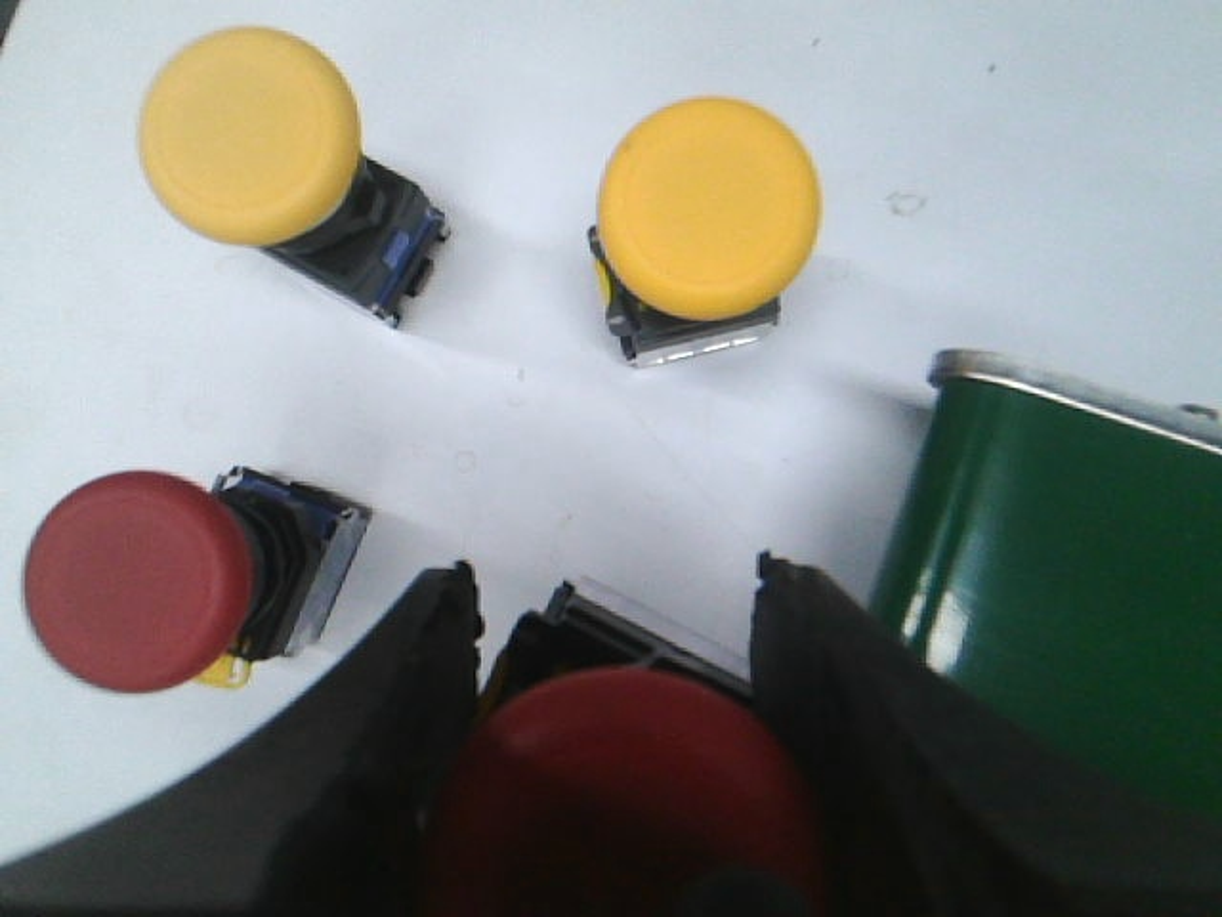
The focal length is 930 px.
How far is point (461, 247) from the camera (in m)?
0.239
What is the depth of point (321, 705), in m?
0.087
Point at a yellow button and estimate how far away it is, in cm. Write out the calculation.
Location: (252, 123)
Edges: (142, 136), (359, 136)
Apparent size = 359 - 142 = 217 px
True size ~ 3.8 cm
Depth = focal length * true size / apparent size = 930 * 3.8 / 217 = 16.3 cm
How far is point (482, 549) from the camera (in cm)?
23.2
